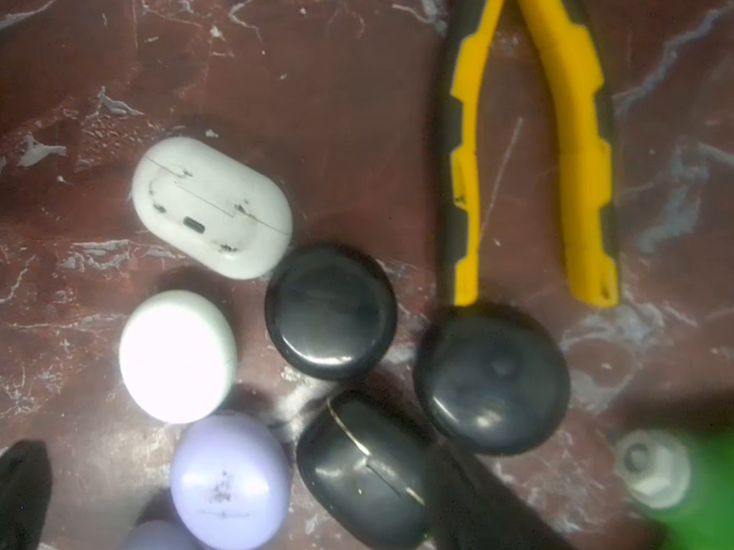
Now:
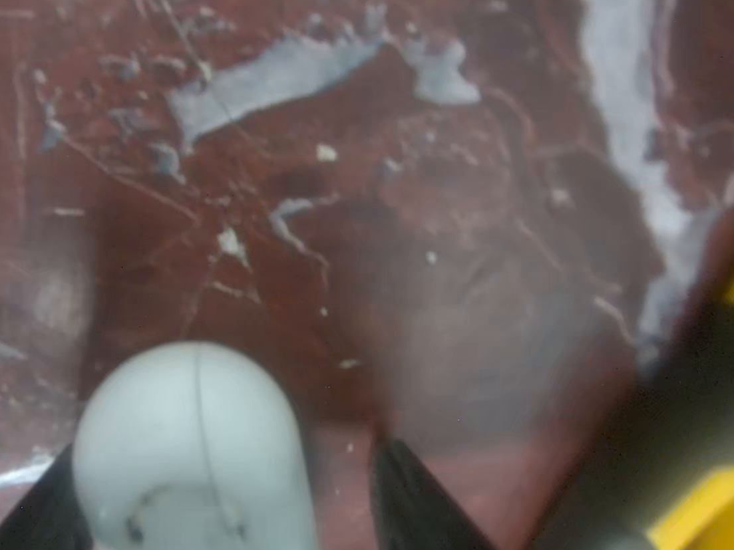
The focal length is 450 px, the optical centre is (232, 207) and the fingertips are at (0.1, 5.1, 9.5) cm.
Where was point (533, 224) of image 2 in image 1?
out of view
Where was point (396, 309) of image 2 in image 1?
[296, 41]
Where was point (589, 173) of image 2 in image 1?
out of view
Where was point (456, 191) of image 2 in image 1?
out of view
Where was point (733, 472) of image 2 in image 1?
[470, 39]
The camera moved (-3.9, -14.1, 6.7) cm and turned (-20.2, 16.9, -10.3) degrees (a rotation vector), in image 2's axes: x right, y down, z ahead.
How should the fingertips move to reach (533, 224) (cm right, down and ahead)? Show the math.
In image 1: out of view, so can't triangulate
Estimated depth ≈ 8.2 cm
Right of the camera = (x − centre x) × depth ÷ focal length = (533 − 232) × 8.2 ÷ 450 = 5.5 cm
Down from the camera = (y − centre y) × depth ÷ focal length = (224 − 207) × 8.2 ÷ 450 = 0.3 cm
From the fingertips = (right, down, depth) − fingertips = (5.5, 0.3, 8.2) − (0.1, 5.1, 9.5) = (5.4, -4.8, -1.3) cm
Between the fingers? no
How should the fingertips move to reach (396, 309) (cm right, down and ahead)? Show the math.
In image 1: (296, 41)
Lens distortion: small
Corrected for the turn = (296, 41) rotated by (20.2, -16.9, 10.3) degrees = (213, -168)
Shift in y = -168 − 309 = -477 px
Pixels from centre = -168 − 207 = -375 px
Depth = (focal length × move down − pixels from centre × move ahead) ÷ shift = (450 × (-14.1) − (-375) × 6.7) ÷ (-477) = (-6345 − (-2512.5)) ÷ (-477) = -3832.5 ÷ (-477) = 8.0 cm
Right of the camera = (x − centre x) × depth ÷ focal length = (396 − 232) × 8.0 ÷ 450 = 2.9 cm
Down from the camera = (y − centre y) × depth ÷ focal length = (309 − 207) × 8.0 ÷ 450 = 1.8 cm
From the fingertips = (right, down, depth) − fingertips = (2.9, 1.8, 8.0) − (0.1, 5.1, 9.5) = (2.8, -3.3, -1.5) cm
Between the fingers? no
